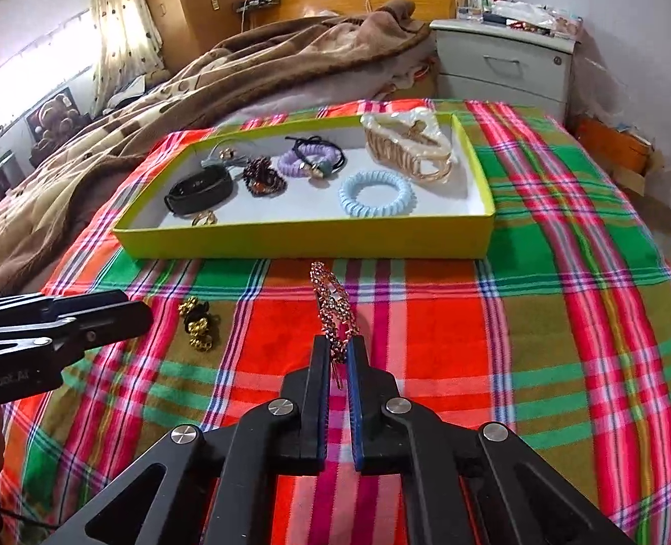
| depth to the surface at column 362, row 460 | 62 millimeters. |
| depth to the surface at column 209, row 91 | 525 millimeters. |
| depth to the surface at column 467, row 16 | 586 millimeters. |
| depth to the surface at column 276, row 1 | 1298 millimeters. |
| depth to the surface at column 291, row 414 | 72 millimeters. |
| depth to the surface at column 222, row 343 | 163 millimeters. |
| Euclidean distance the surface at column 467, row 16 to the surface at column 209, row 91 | 711 millimeters. |
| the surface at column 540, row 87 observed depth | 565 millimeters. |
